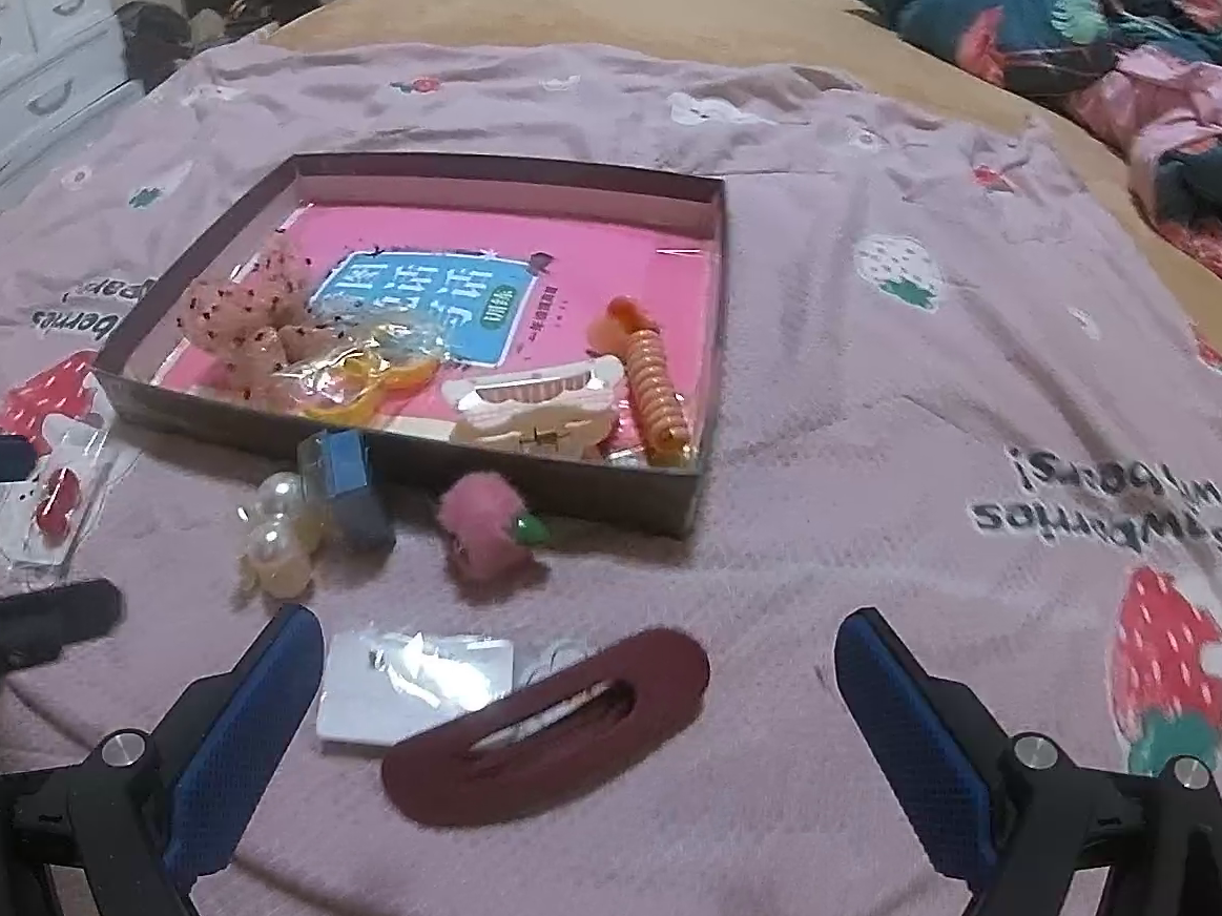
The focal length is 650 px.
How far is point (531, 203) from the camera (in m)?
0.396
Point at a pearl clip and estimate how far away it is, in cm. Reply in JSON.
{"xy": [282, 535], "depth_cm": 21.2}
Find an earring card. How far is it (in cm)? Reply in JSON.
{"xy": [418, 682], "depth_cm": 19.5}
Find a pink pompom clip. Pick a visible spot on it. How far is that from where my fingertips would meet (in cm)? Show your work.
Where the fingertips would meet: pixel (583, 614), depth ≈ 12.9 cm
Pink pompom clip: pixel (481, 535), depth ≈ 21.5 cm
Forward = object depth - fingertip depth = 21.5 - 12.9 = 8.6 cm
Right of the fingertips ≈ -3.4 cm
Down from the fingertips ≈ -0.3 cm
Distance = √(forward² + right² + down²) = √(8.6² + (-3.4)² + (-0.3)²) = 9.3 cm
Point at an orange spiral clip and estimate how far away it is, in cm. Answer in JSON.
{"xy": [657, 382], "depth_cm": 27.5}
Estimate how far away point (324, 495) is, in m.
0.217
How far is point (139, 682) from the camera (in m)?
0.191
